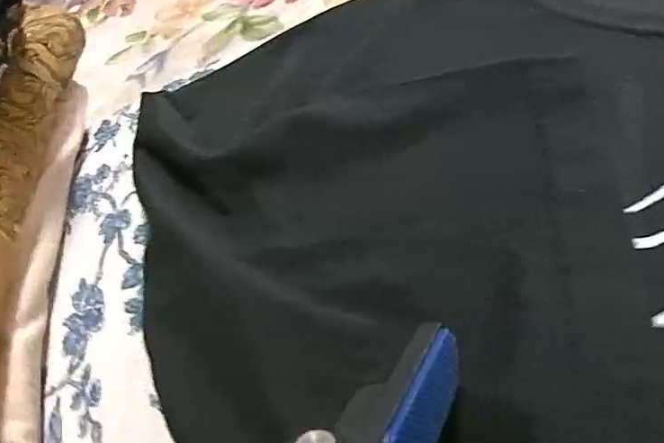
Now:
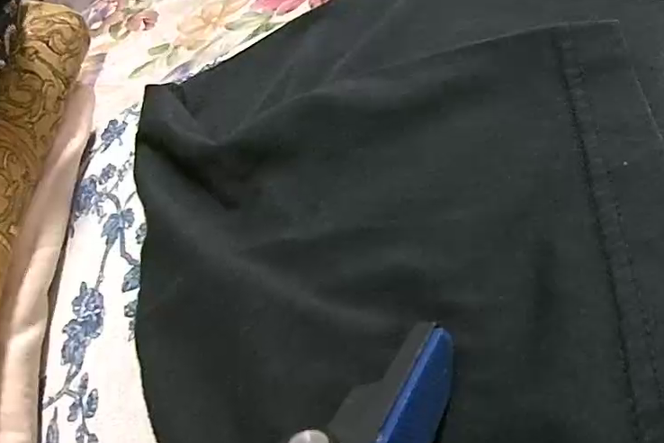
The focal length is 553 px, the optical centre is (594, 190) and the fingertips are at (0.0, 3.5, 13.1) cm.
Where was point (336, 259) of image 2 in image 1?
[325, 266]
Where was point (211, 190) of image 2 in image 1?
[207, 197]
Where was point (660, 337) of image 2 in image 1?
[609, 342]
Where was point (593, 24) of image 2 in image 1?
[560, 57]
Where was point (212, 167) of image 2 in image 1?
[207, 176]
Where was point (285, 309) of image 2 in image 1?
[280, 311]
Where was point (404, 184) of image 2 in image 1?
[386, 199]
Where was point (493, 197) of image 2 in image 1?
[466, 214]
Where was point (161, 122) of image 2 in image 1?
[159, 130]
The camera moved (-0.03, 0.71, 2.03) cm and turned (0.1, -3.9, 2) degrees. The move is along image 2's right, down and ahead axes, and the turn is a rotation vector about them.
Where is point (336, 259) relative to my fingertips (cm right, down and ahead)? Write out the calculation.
Match in image 1: (325, 266)
Lens distortion: too large to triangulate
Estimated depth ≈ 12.9 cm
Right of the camera ≈ -6.6 cm
Down from the camera ≈ 1.8 cm
Offset = (right, down, depth) - fingertips = (-6.6, 1.8, 12.9) - (0.0, 3.5, 13.1) = (-6.6, -1.7, -0.2) cm
Between the fingers? no
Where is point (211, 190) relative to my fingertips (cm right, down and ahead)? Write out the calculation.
Match in image 1: (207, 197)
Lens distortion: too large to triangulate
Estimated depth ≈ 14.2 cm
Right of the camera ≈ -11.9 cm
Down from the camera ≈ 0.0 cm
Offset = (right, down, depth) - fingertips = (-11.9, 0.0, 14.2) - (0.0, 3.5, 13.1) = (-11.9, -3.5, 1.1) cm
Between the fingers? no
